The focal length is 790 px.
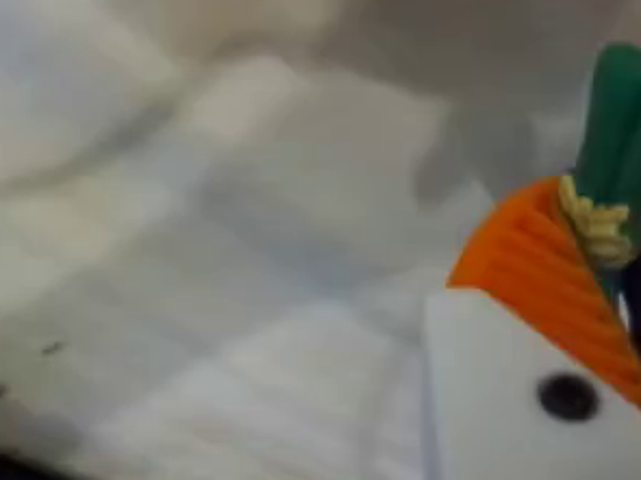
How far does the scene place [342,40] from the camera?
0.650 feet

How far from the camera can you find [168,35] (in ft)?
0.642

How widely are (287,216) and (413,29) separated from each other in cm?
6.5

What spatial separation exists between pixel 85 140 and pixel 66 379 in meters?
0.088

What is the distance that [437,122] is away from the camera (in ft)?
0.702

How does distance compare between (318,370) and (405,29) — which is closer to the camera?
(405,29)

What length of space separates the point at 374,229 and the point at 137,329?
0.080m

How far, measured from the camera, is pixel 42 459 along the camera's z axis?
0.929ft

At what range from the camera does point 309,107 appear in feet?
0.686

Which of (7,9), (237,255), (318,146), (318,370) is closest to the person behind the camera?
(7,9)

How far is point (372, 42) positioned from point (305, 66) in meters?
0.018

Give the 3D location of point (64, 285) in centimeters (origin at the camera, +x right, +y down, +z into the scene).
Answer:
(-7.4, 1.3, 24.0)

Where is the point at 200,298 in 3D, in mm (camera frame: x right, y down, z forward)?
(-36, 18, 246)

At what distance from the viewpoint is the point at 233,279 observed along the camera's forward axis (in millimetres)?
242

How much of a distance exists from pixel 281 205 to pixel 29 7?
3.18 inches

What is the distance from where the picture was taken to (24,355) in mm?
254

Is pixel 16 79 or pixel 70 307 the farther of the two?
pixel 70 307

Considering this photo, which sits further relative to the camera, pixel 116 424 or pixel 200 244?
pixel 116 424

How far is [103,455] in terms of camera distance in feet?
0.930

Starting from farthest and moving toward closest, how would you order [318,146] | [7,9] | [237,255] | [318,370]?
[318,370] → [237,255] → [318,146] → [7,9]

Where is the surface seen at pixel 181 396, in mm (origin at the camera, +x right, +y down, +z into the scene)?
(-46, 52, 270)

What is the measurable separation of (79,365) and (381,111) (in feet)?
0.418

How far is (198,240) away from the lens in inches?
9.17
